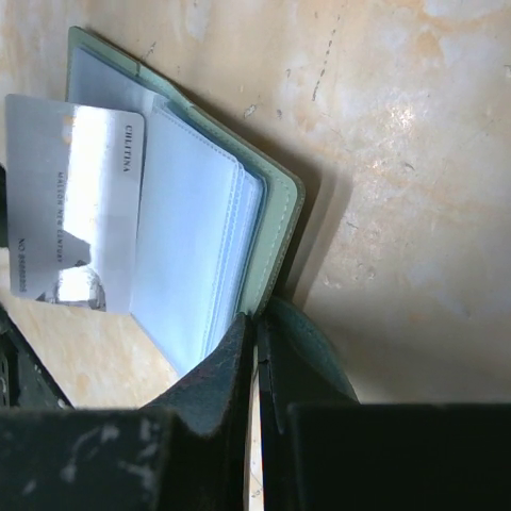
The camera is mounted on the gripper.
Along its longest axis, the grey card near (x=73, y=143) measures 8.3 centimeters.
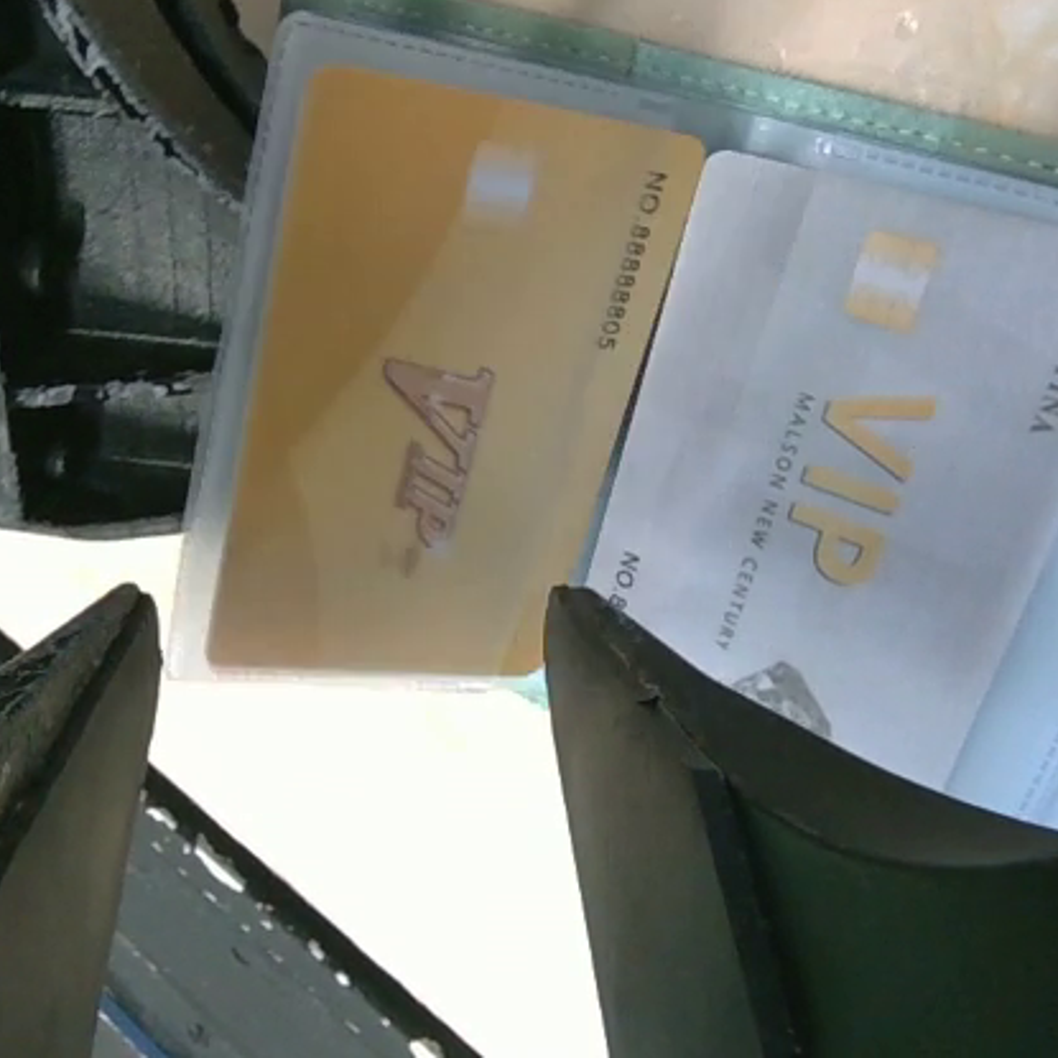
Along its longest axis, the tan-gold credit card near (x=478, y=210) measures 8.1 centimeters.
